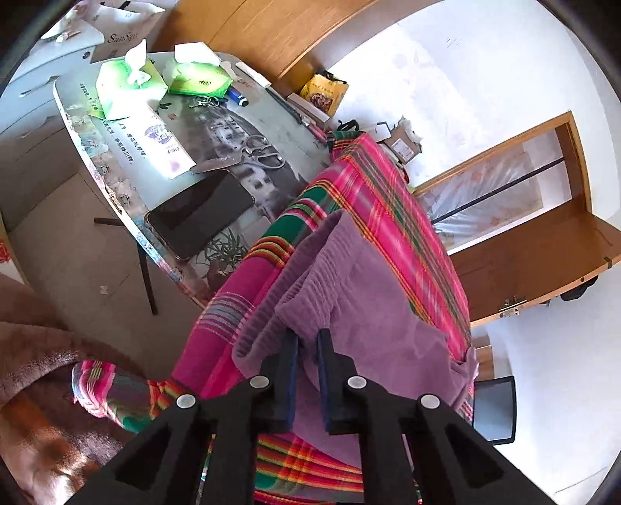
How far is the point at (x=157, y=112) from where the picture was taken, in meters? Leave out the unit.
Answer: 0.271
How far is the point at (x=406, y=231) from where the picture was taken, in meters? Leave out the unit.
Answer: 0.455
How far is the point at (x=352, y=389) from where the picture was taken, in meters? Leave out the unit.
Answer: 0.075
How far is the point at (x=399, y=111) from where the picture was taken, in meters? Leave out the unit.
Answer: 1.090
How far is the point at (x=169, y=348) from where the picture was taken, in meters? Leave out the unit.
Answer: 0.674
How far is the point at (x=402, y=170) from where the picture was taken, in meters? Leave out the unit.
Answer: 1.286
